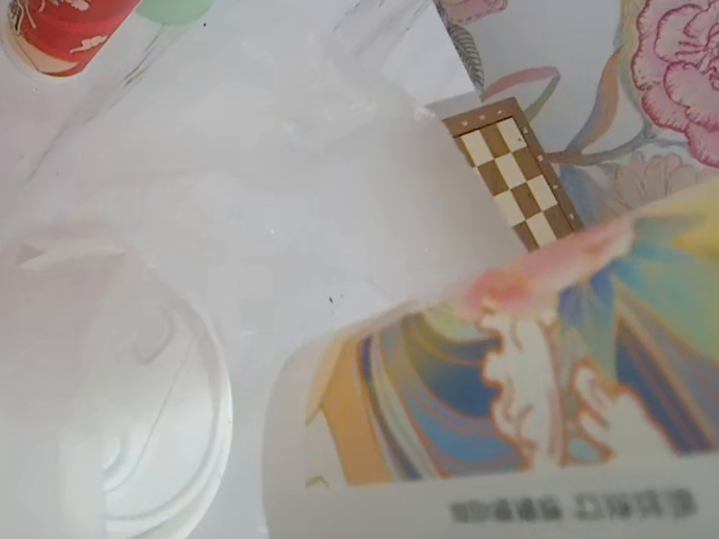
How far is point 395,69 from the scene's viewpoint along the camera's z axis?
2.046 feet

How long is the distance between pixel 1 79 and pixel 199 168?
0.140 meters

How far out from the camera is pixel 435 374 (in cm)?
11.5

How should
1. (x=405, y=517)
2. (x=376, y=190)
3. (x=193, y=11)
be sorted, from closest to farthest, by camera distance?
(x=405, y=517), (x=193, y=11), (x=376, y=190)

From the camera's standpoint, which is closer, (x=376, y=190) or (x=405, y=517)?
(x=405, y=517)

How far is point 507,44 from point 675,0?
13.8cm

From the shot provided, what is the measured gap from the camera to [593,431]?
0.318 ft

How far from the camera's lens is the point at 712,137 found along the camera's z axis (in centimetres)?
67.4

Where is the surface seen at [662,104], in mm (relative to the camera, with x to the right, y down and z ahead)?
(238, -134, 688)

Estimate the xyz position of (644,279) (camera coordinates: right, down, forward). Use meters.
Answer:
(0.032, 0.000, 0.100)

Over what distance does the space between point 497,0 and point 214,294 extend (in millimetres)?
457

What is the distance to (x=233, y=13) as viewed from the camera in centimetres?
51.8

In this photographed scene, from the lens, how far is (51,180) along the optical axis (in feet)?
1.242

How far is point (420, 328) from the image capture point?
0.124 metres

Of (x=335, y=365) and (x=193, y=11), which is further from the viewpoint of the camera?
(x=193, y=11)

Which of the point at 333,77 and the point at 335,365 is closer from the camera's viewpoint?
the point at 335,365

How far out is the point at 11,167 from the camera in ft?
1.189

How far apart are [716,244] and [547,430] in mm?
28

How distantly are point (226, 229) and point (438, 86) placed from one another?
0.281 meters

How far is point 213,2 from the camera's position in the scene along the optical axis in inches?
19.08

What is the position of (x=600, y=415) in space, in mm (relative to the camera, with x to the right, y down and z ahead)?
(26, 15, 97)

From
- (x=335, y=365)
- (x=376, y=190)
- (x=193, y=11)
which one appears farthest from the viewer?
(x=376, y=190)

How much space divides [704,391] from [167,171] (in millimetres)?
387
